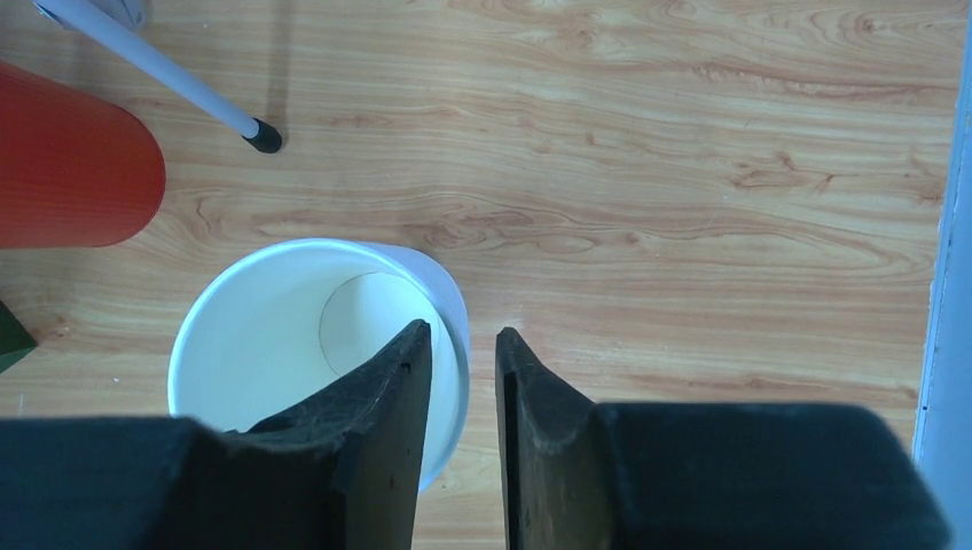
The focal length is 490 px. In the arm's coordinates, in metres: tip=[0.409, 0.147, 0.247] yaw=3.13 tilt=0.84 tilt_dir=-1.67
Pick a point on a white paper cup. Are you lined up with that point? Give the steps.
White paper cup: pixel (312, 303)
Going straight down, the gripper lands at: (451, 285)
Error right in the picture: about -0.064 m
Error up in the picture: about 0.003 m
Picture right, in the arm's axes = (cos(yaw), sin(yaw)) = (cos(3.13), sin(3.13)) = (-1.000, 0.012)
Picture up, in the arm's axes = (-sin(yaw), cos(yaw)) = (-0.012, -1.000)
Move = error right * picture right + error up * picture up = -0.064 * (-1.000, 0.012) + 0.003 * (-0.012, -1.000) = (0.064, -0.004) m
New position = tip + move = (0.409, 0.147) + (0.064, -0.004) = (0.473, 0.143) m
Length of the move = sqrt(0.064^2 + (-0.004)^2) = 0.064 m
Lined up (within 0.02 m)? 0.064 >= 0.02, so no
